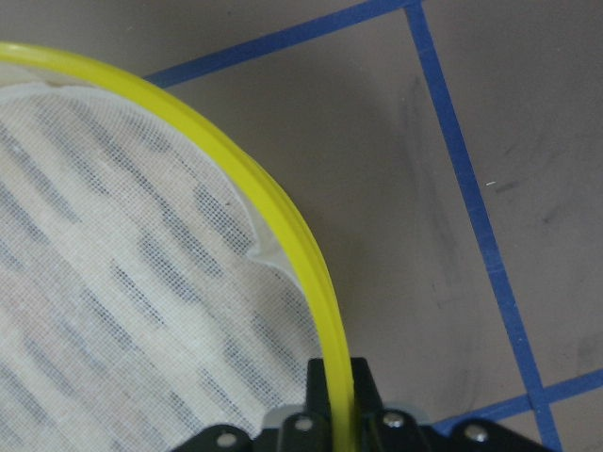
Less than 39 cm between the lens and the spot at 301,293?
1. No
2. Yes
2. Yes
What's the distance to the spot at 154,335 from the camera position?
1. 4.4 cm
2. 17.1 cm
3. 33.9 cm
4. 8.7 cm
2. 17.1 cm
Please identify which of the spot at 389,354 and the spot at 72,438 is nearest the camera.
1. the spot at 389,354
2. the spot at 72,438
2. the spot at 72,438
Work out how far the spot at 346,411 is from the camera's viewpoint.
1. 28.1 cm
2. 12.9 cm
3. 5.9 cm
2. 12.9 cm
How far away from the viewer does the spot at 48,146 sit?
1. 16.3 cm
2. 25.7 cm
1. 16.3 cm
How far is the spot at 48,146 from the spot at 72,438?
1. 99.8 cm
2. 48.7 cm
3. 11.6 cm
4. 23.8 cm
3. 11.6 cm
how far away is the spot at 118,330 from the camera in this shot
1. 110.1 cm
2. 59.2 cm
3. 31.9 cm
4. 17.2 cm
4. 17.2 cm
